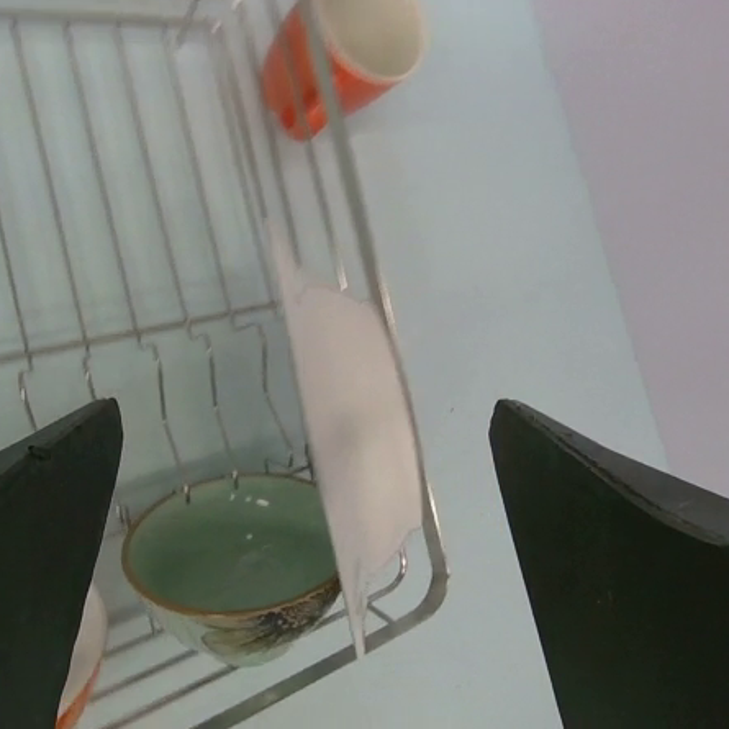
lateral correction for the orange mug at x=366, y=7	right
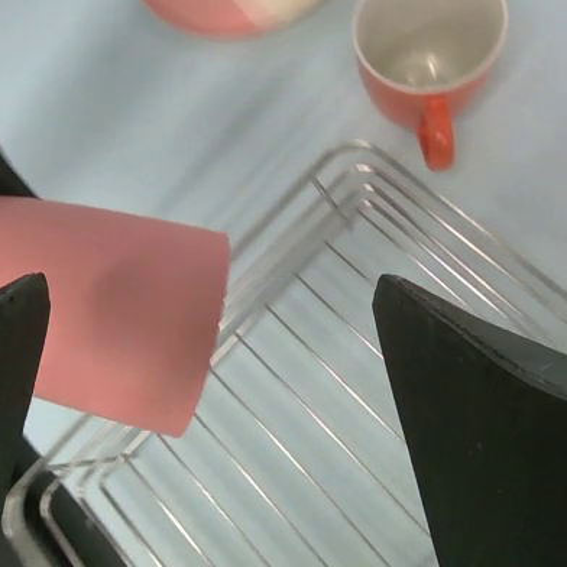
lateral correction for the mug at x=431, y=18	right
